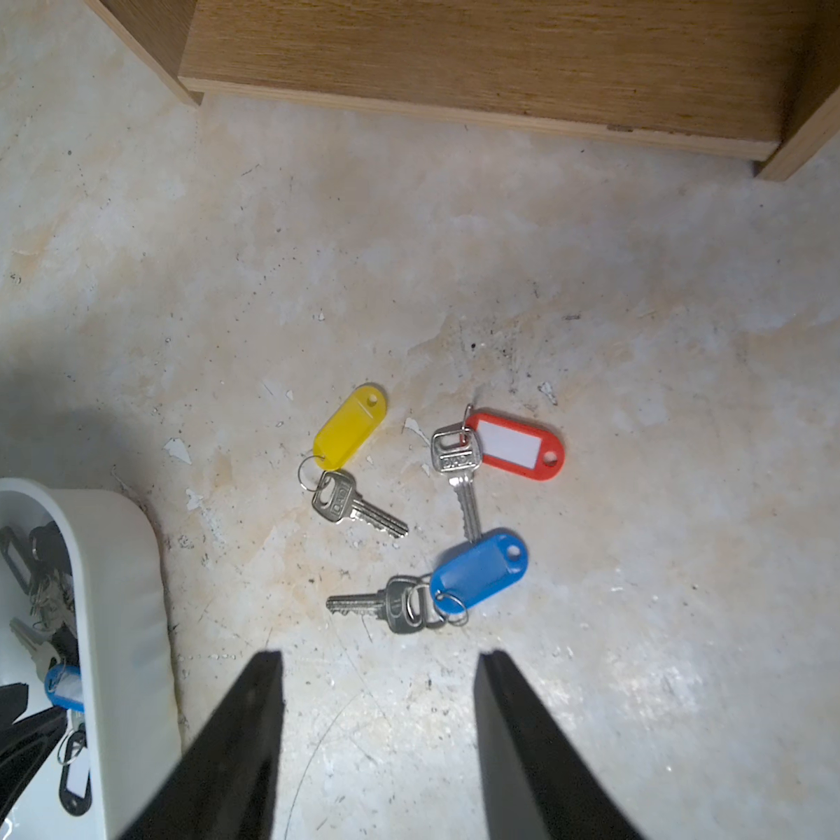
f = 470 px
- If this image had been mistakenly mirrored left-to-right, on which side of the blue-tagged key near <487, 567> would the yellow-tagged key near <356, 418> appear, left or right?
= right
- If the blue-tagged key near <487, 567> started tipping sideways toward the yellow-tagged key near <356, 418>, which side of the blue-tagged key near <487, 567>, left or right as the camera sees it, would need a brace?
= left
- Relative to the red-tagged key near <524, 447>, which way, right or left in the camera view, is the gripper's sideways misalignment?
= left
